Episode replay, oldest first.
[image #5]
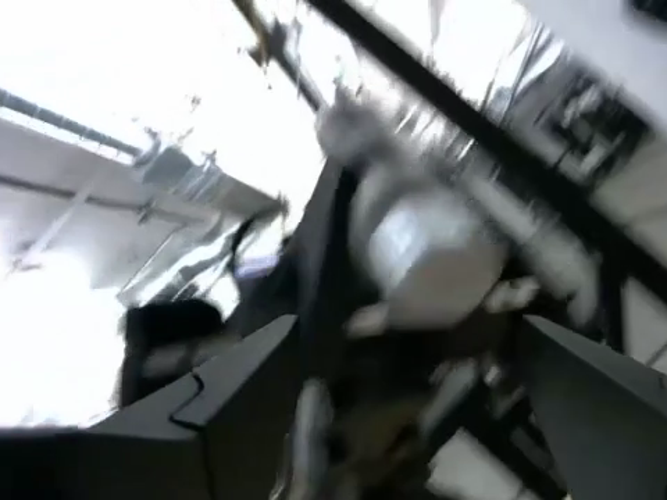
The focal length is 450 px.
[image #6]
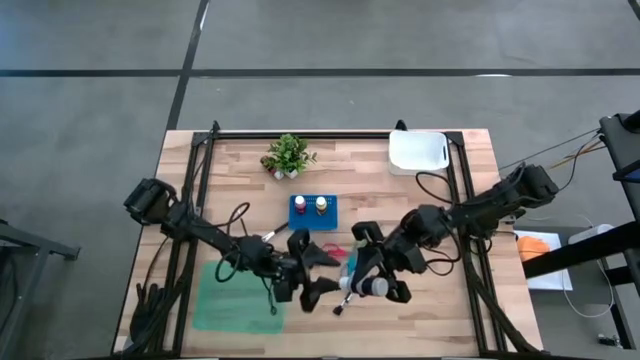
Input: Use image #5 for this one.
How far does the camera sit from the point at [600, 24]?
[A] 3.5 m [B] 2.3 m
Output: A
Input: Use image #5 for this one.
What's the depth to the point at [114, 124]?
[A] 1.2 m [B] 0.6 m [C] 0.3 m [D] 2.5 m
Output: D
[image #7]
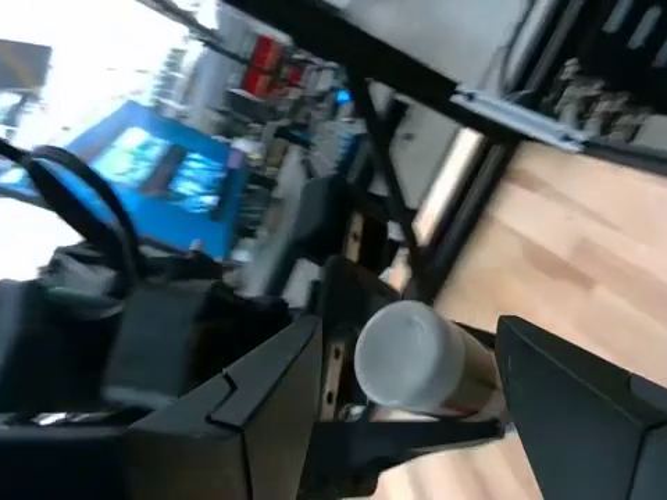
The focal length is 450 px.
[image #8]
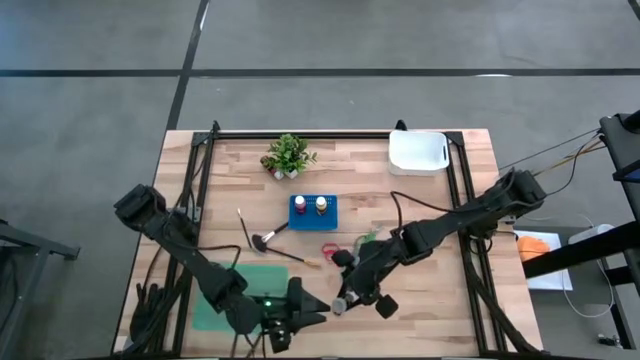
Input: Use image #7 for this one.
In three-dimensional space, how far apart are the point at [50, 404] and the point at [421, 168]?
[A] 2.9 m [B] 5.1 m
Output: A
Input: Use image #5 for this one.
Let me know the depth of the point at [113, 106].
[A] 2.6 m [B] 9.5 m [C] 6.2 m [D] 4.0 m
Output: A
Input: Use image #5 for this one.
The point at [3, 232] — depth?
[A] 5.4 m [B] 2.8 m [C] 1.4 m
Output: B
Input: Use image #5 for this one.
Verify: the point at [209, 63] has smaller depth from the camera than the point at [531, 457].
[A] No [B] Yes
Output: A
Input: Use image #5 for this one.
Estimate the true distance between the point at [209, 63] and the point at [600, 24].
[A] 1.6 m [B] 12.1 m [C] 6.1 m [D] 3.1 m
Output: D
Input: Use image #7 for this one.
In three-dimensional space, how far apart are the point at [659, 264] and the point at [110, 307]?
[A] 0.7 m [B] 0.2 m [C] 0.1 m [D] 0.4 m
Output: D
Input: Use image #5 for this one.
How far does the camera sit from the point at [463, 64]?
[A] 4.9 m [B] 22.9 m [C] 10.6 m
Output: A
